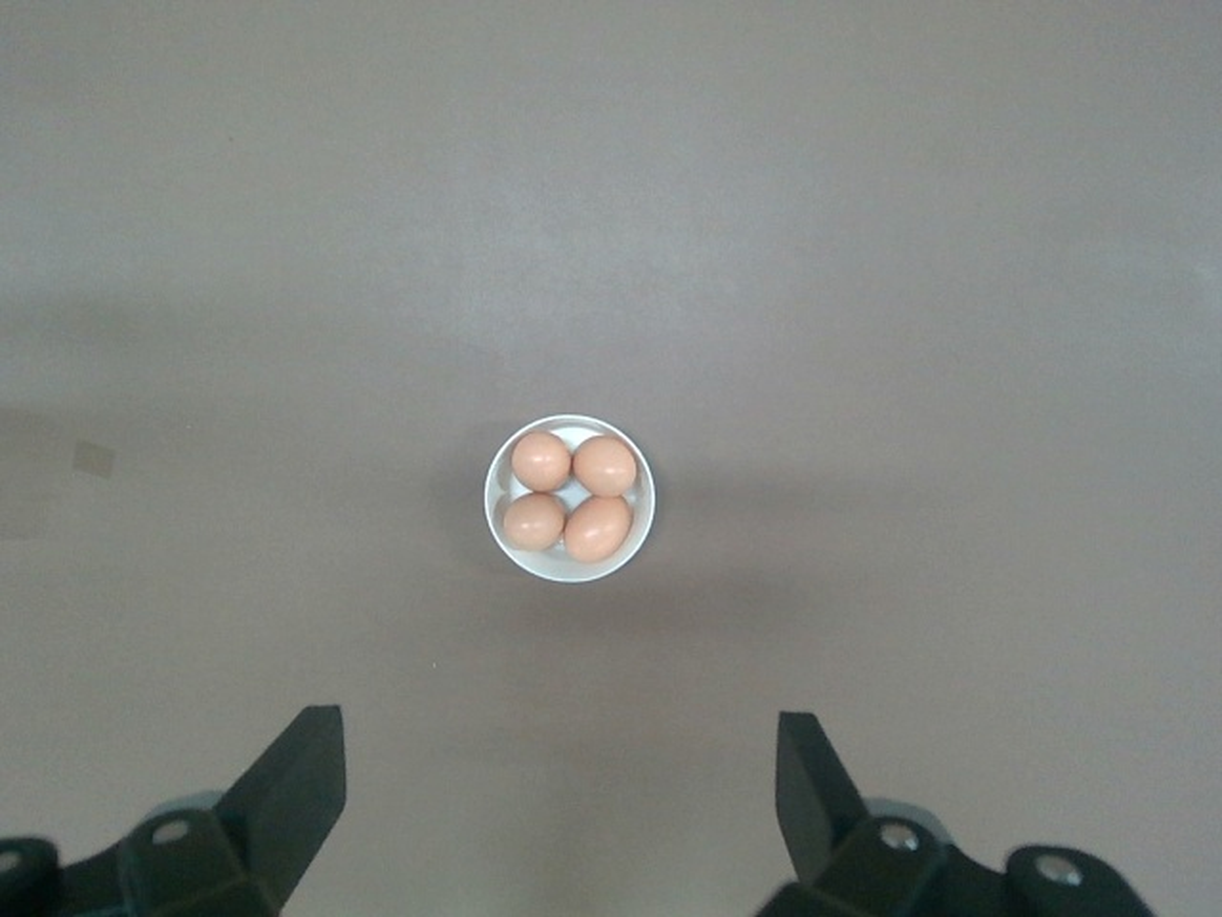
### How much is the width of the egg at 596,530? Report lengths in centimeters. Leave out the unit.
4.5

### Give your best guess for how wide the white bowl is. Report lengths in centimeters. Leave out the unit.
11.9

